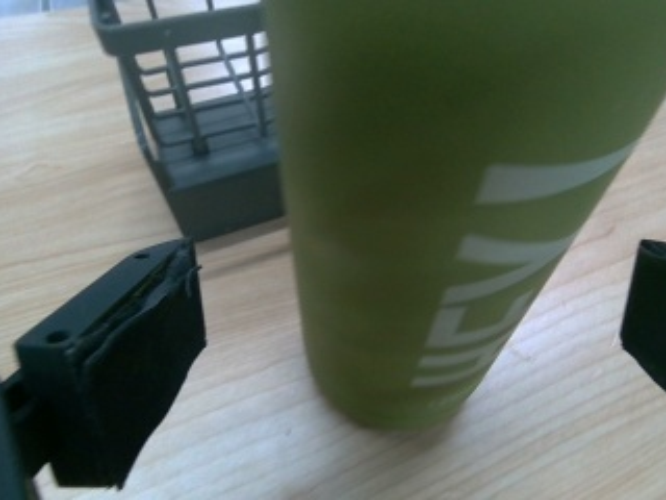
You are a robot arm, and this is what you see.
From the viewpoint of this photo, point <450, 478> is 15.9 cm away.
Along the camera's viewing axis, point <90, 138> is 27.2 cm out.
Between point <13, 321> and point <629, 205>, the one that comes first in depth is point <13, 321>.
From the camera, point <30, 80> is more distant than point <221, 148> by 10.3 cm.
